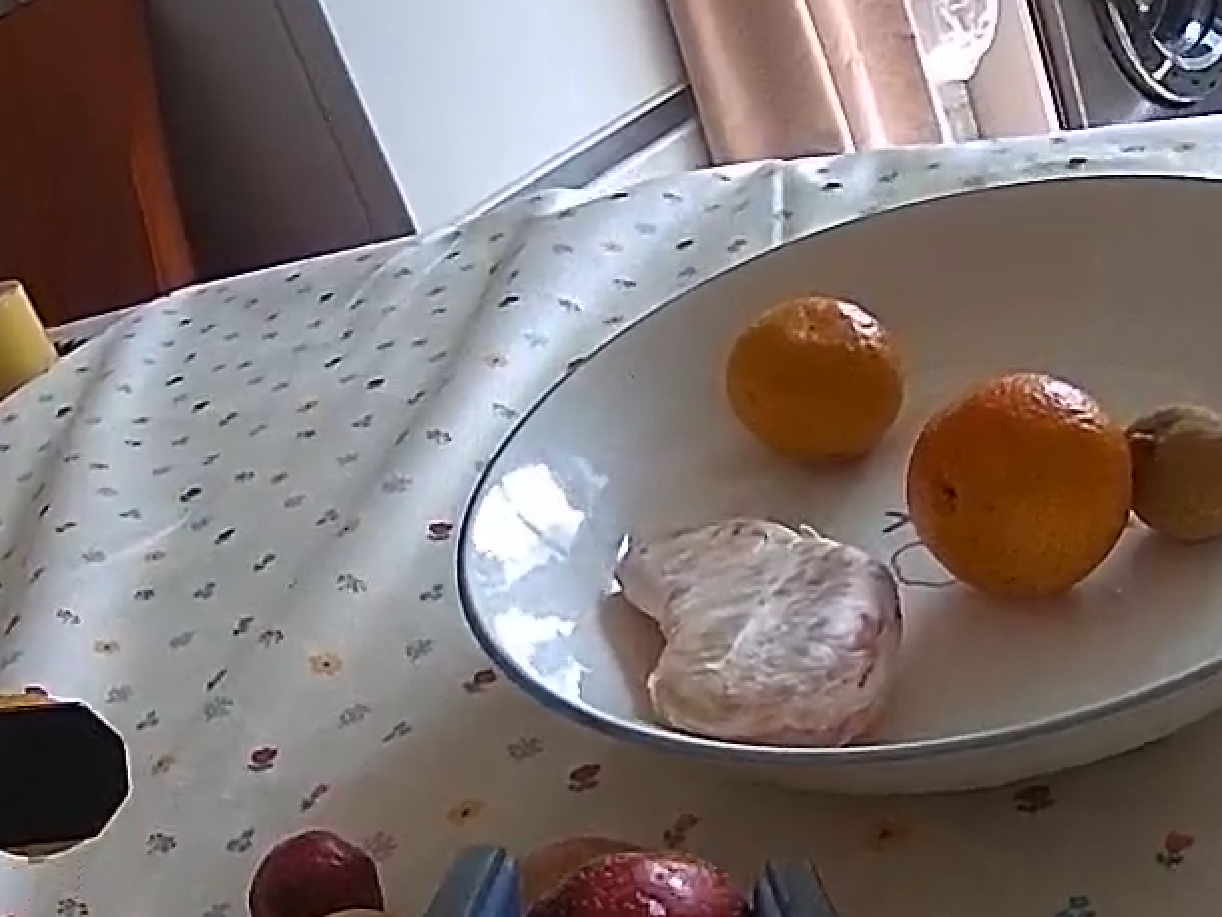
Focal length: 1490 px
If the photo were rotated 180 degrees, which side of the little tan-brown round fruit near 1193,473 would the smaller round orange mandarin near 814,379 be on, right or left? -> right
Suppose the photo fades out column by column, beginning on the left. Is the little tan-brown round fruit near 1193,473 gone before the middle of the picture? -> no
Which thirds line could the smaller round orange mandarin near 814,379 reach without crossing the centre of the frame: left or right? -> right
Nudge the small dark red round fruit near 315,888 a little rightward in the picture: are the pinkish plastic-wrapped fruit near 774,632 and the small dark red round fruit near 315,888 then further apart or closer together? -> closer together
